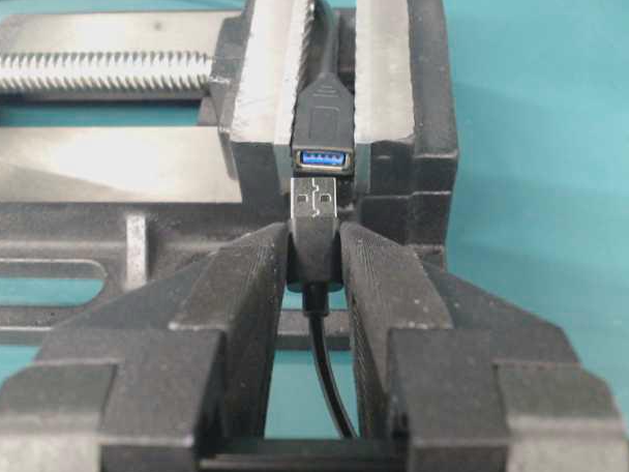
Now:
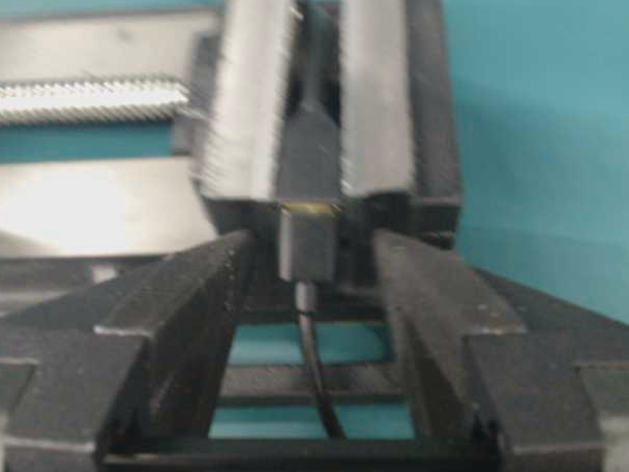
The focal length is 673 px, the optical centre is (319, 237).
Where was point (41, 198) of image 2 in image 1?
[82, 154]
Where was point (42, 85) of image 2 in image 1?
[91, 57]
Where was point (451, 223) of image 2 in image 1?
[449, 180]
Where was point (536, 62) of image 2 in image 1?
[528, 68]
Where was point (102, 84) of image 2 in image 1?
[143, 58]
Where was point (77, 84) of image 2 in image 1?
[121, 57]
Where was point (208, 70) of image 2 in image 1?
[235, 46]
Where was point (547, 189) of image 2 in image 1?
[535, 174]
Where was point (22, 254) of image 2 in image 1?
[63, 199]
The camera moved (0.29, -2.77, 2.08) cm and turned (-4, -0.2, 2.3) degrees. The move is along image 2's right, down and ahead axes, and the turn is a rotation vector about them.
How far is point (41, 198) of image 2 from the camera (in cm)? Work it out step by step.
In image 1: (82, 154)
Lens distortion: small
Without the rotation = (82, 154) rotated by (4, 0.2, -2.3) degrees = (78, 116)
Shift in y = 116 − 198 = -82 px
Pixels from centre = 116 − 237 = -121 px
Depth = (focal length × move down − pixels from centre × move ahead) ÷ shift = (673 × (-2.77) − (-121) × 2.08) ÷ (-82) = (-1864.21 − (-251.68)) ÷ (-82) = -1612.53 ÷ (-82) = 19.7 cm
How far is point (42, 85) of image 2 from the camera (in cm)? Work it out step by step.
In image 1: (91, 57)
Lens distortion: small
Without the rotation = (91, 57) rotated by (4, 0.2, -2.3) degrees = (81, 15)
Shift in y = 15 − 85 = -70 px
Pixels from centre = 15 − 237 = -222 px
Depth = (focal length × move down − pixels from centre × move ahead) ÷ shift = (673 × (-2.77) − (-222) × 2.08) ÷ (-70) = (-1864.21 − (-461.76)) ÷ (-70) = -1402.45 ÷ (-70) = 20.0 cm
